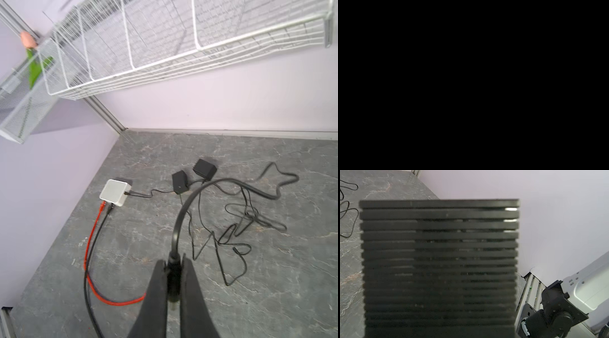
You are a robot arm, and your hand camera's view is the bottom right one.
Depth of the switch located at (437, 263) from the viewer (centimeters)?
6.6cm.

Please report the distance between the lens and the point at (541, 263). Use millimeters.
778mm.

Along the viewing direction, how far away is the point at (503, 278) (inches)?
2.9in.

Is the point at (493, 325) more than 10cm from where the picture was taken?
No.

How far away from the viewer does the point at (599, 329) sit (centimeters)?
75.0cm.

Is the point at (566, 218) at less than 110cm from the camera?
Yes.

